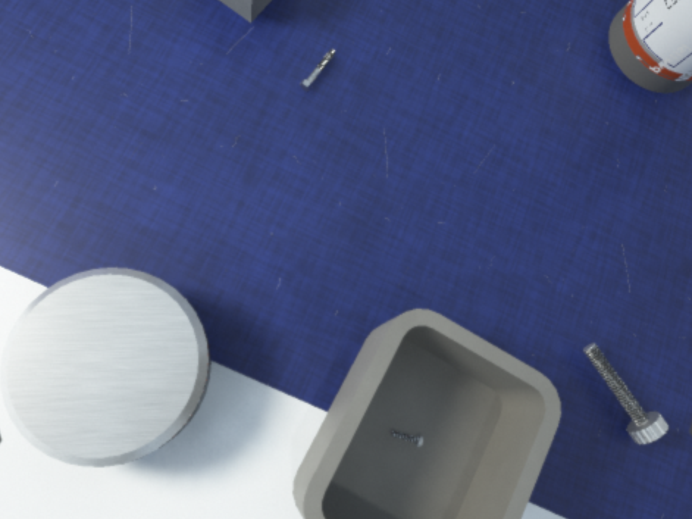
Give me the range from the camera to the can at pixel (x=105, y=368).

0.245 metres

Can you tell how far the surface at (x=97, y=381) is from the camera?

0.243 metres

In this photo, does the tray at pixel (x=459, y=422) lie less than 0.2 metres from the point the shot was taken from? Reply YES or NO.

NO

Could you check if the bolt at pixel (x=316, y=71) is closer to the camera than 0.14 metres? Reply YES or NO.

NO

